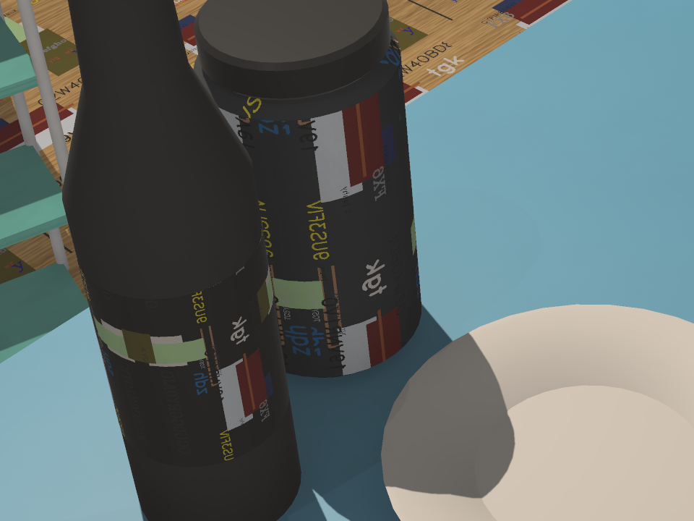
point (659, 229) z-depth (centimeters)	68.8
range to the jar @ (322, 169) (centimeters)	56.7
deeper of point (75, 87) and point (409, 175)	point (75, 87)
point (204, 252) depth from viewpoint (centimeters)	49.8
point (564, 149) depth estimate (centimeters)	73.6
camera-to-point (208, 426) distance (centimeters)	54.1
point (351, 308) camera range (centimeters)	60.9
